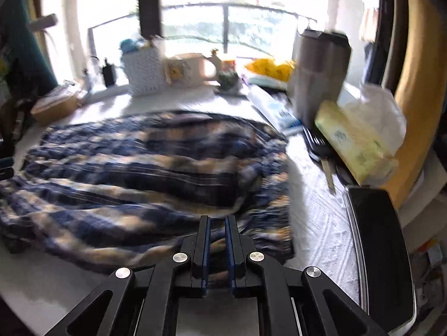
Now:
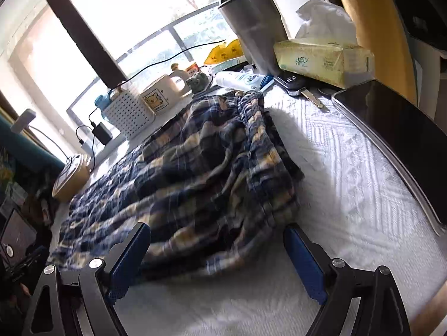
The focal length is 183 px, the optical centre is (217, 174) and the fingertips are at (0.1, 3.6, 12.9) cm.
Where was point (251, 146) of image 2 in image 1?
[268, 210]
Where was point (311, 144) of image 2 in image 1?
[307, 219]
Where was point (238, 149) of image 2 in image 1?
[250, 201]
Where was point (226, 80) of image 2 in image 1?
[257, 98]
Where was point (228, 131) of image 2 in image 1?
[249, 179]
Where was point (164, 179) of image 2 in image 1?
[163, 185]
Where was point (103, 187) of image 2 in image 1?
[86, 138]
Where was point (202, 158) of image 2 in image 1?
[213, 190]
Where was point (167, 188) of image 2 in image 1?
[161, 195]
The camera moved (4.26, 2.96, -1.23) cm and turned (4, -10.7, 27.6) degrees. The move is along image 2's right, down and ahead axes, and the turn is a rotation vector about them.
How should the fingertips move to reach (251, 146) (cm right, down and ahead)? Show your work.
Match in image 1: (268, 210)
Lens distortion: small
Without the rotation = (268, 210) rotated by (-4, 10.7, -27.6) degrees = (322, 187)
Disparity in x = 322 - 251 = 71 px
Pixels from centre = 322 - 217 = 105 px
Depth = (focal length × move right - pixels from centre × move ahead) / disparity = (183 × 4.26 - 105 × (-1.23)) / 71 = (779.58 - (-129.15)) / 71 = 908.73 / 71 = 12.8 cm
Right of the camera = (x - centre x) × depth / focal length = (251 - 217) × 12.8 / 183 = 2.4 cm
Down from the camera = (y - centre y) × depth / focal length = (146 - 174) × 12.8 / 183 = -2.0 cm
From the fingertips = (right, down, depth) - fingertips = (2.4, -2.0, 12.8) - (0.1, 3.6, 12.9) = (2.3, -5.6, -0.1) cm
Between the fingers? no
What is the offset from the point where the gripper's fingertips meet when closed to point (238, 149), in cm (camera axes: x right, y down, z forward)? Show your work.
Match in image 1: (250, 201)
Lens distortion: small
Without the rotation = (250, 201) rotated by (-4, 10.7, -27.6) degrees = (299, 188)
Disparity in x = 299 - 238 = 61 px
Pixels from centre = 299 - 217 = 82 px
Depth = (focal length × move right - pixels from centre × move ahead) / disparity = (183 × 4.26 - 82 × (-1.23)) / 61 = (779.58 - (-100.86)) / 61 = 880.44 / 61 = 14.4 cm
Right of the camera = (x - centre x) × depth / focal length = (238 - 217) × 14.4 / 183 = 1.7 cm
Down from the camera = (y - centre y) × depth / focal length = (149 - 174) × 14.4 / 183 = -2.0 cm
From the fingertips = (right, down, depth) - fingertips = (1.7, -2.0, 14.4) - (0.1, 3.6, 12.9) = (1.6, -5.6, 1.5) cm
Between the fingers? no
